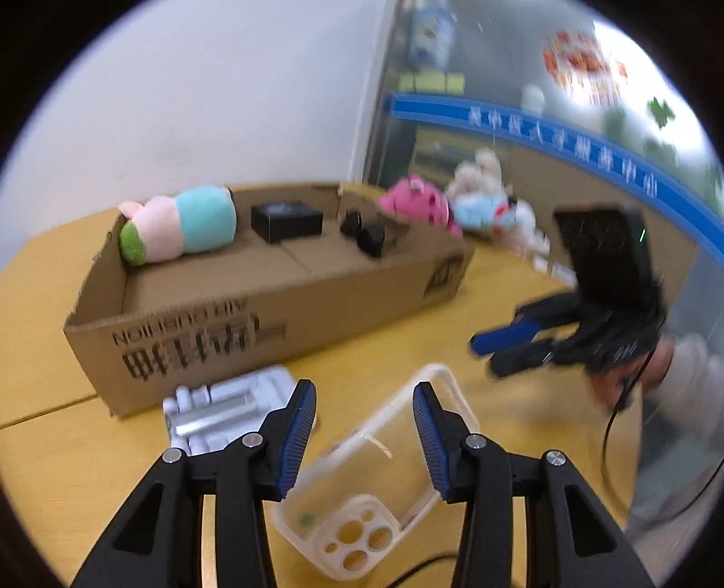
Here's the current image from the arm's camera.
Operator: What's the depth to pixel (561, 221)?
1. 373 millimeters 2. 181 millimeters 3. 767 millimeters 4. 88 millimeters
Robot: 2
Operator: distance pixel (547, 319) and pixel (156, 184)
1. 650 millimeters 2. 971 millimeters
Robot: 2
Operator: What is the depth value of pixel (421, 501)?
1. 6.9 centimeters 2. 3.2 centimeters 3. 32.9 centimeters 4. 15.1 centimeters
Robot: 4
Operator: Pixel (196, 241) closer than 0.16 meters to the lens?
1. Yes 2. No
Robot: 2
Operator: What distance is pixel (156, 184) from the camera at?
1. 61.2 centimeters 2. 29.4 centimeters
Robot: 1
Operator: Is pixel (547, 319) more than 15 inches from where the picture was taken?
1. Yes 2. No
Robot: 2
